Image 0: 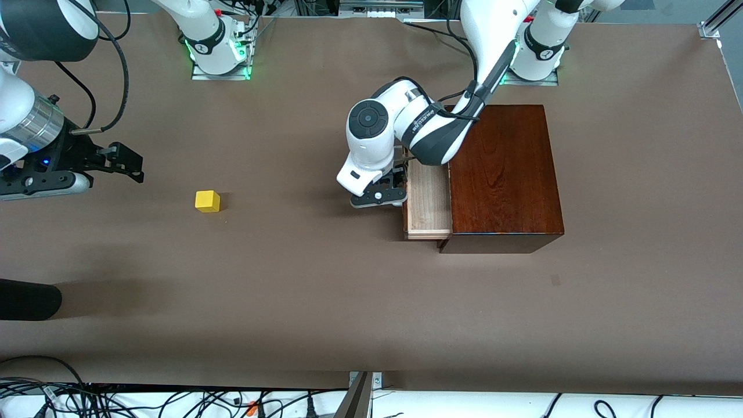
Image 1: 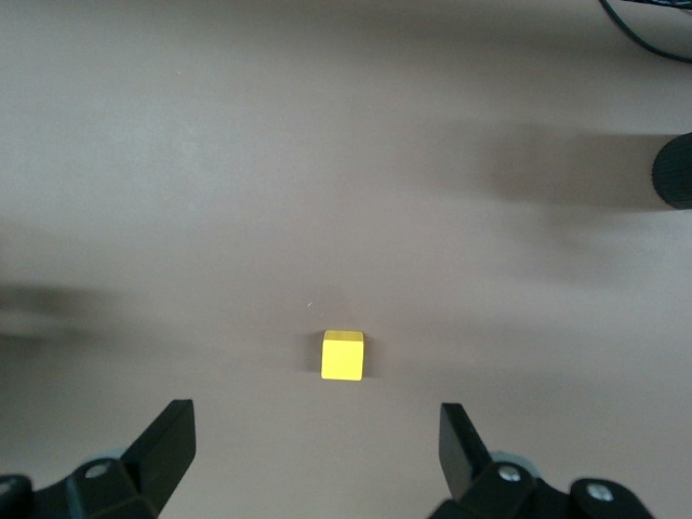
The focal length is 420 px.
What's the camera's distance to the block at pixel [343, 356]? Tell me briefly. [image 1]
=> Around 50.7 cm.
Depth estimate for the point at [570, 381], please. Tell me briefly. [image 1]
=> Its depth is about 55.8 cm.
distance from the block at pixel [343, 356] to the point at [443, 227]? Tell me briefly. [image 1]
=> approx 20.8 cm
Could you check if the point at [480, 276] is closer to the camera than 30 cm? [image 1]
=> No.
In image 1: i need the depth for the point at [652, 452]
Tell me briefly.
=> That's 56.5 cm.
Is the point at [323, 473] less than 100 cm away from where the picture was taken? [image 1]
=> Yes.
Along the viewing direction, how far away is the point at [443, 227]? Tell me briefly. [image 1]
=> It's about 54.3 cm away.
